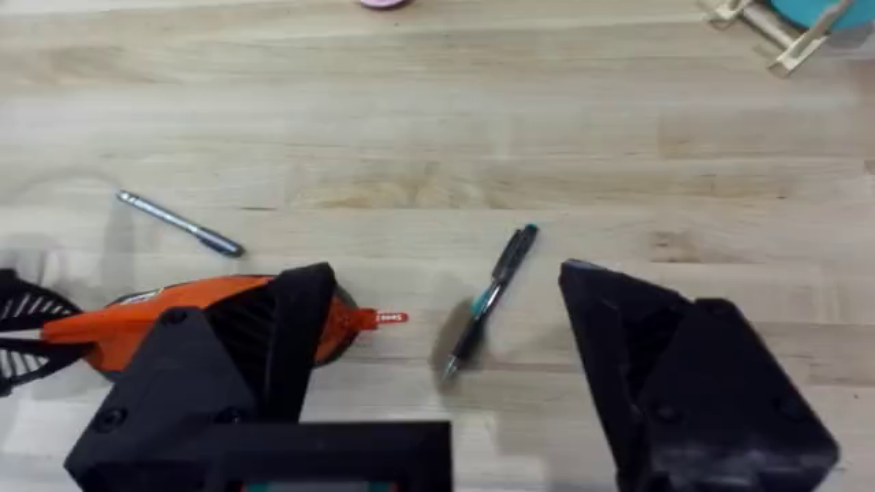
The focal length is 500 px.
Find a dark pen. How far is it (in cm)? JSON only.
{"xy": [521, 241], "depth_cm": 41.6}
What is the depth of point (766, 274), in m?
0.392
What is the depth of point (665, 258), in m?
0.406
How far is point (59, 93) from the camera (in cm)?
53.0
